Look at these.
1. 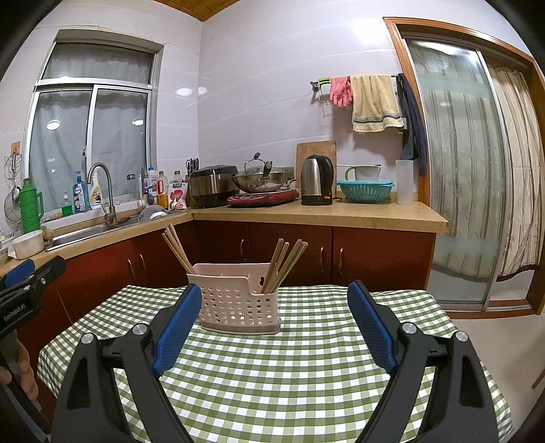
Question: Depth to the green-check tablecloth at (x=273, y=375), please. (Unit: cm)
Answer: 30.2 cm

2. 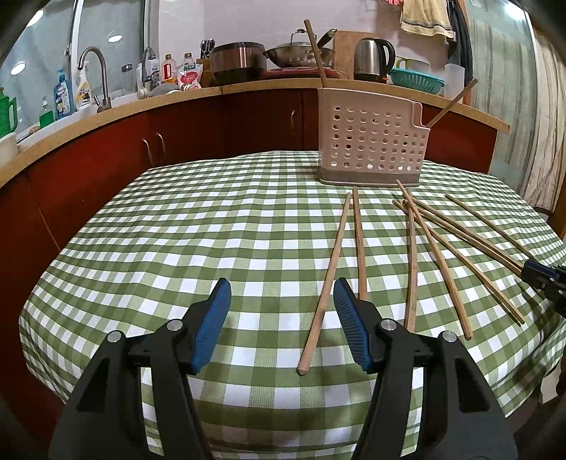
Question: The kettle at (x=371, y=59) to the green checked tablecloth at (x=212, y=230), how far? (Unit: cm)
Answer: 91.4 cm

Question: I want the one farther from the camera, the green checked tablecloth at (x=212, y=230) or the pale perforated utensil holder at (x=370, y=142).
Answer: the pale perforated utensil holder

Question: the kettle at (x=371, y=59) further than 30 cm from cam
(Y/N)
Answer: Y

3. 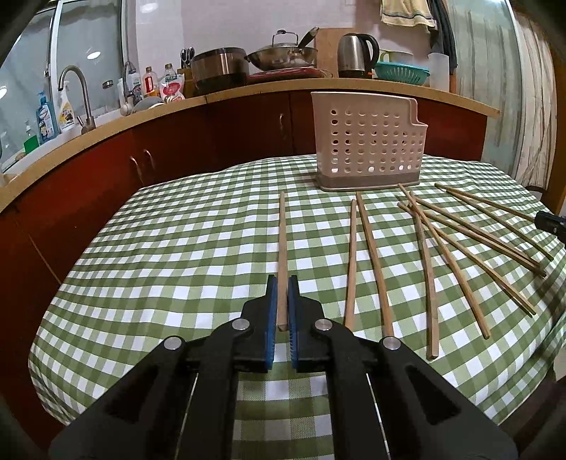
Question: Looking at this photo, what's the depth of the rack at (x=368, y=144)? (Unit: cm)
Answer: 27.6 cm

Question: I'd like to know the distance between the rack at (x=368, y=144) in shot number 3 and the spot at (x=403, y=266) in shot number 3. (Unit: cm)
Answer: 17.9 cm

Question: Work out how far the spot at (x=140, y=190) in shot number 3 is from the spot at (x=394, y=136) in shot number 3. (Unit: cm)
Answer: 53.5 cm

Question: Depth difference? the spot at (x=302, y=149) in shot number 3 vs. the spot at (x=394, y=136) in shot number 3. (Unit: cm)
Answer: 50.1 cm

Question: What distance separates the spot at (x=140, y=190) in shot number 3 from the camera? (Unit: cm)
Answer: 43.6 cm

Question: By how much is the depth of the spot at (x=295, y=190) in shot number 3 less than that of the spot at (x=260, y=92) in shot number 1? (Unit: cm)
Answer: 95.9 cm

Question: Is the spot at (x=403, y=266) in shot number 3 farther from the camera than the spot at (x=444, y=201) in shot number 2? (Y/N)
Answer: N

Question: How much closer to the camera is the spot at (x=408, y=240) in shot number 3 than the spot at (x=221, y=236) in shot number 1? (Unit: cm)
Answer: 77.5 cm

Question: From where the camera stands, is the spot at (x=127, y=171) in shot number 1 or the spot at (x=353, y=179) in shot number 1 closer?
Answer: the spot at (x=353, y=179) in shot number 1

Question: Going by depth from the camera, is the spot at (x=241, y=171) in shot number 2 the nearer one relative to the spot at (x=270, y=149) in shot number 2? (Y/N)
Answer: Y

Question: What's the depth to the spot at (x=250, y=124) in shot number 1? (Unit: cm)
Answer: 140.1 cm

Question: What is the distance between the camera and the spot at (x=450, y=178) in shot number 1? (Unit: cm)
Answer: 101.5 cm

